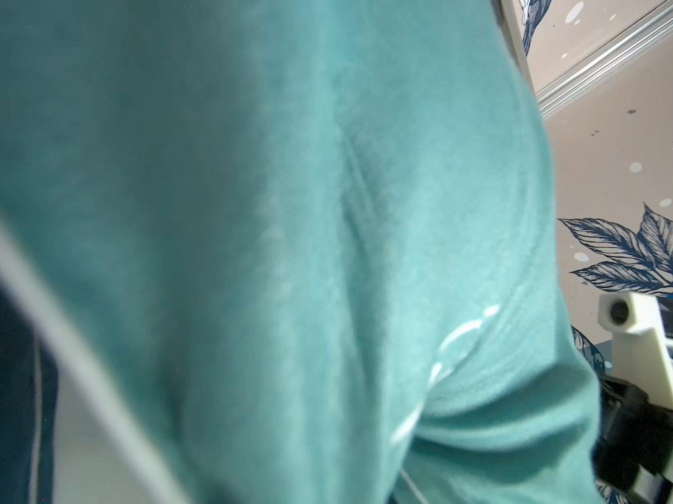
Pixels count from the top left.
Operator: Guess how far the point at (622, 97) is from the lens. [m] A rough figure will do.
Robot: 0.52 m.
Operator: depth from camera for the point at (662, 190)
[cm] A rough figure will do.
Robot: 47 cm.
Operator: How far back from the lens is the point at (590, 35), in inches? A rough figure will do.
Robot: 20 in.
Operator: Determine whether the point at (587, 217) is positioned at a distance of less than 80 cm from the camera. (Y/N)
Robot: Y.
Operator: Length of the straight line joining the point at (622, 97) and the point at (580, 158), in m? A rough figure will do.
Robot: 0.11 m.
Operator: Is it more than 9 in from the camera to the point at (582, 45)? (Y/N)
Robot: Y.
